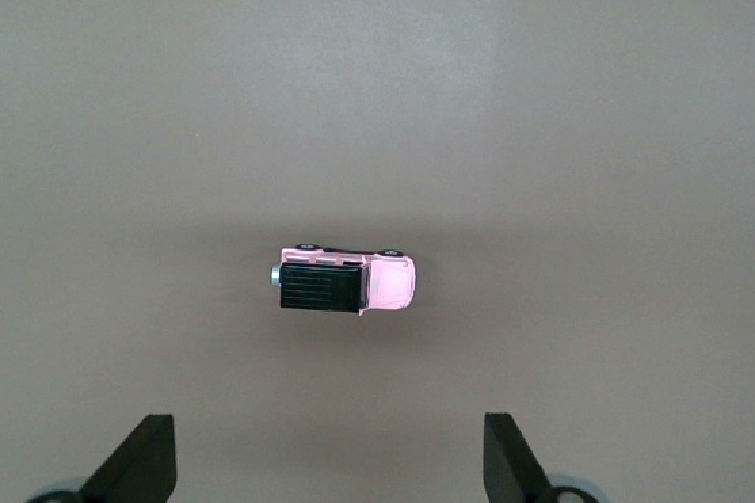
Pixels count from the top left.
The pink jeep toy at (315,277), left of the hand or right of it?
=> left
Does the TCP fall short of the pink jeep toy at (315,277) after 24 in along its heading? Answer yes or no.
=> No
